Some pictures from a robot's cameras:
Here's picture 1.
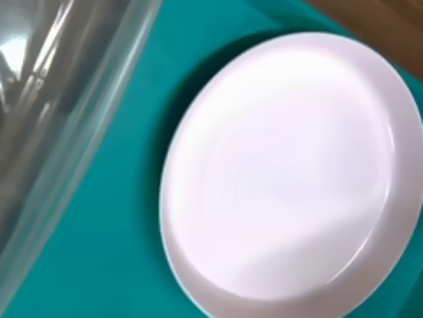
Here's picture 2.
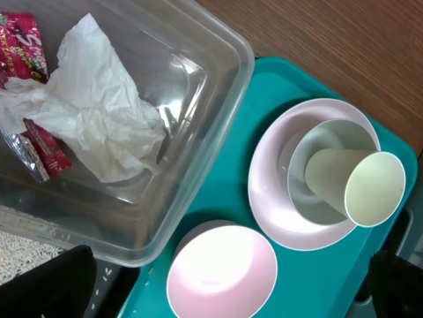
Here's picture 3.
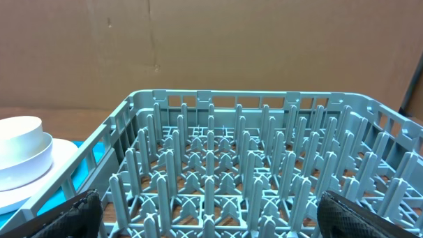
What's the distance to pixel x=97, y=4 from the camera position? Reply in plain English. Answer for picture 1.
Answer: Its depth is about 0.294 m.
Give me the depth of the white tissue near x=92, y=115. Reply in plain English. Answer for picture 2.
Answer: 0.251 m from the camera.
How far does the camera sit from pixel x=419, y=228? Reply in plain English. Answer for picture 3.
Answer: About 0.294 m.
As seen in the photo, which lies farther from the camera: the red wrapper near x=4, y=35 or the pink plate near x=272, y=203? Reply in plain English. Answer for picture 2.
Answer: The pink plate is the more distant one.
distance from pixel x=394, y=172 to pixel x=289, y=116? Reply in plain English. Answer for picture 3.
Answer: Looks like 0.196 m.
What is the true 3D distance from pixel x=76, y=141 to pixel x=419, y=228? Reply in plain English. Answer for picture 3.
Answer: 0.602 m or so.
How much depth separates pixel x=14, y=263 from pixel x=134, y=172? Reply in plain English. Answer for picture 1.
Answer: About 0.123 m further away.
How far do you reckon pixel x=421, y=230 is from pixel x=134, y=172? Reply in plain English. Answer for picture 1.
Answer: About 0.224 m.
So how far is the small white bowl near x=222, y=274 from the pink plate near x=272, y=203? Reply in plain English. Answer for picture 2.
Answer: About 0.103 m apart.
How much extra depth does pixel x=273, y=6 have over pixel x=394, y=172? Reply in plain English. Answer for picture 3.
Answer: Just about 0.139 m.
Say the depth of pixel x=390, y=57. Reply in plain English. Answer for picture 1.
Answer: Pixel x=390, y=57 sits about 0.396 m away.
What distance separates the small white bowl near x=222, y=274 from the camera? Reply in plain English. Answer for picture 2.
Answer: Maybe 0.340 m.
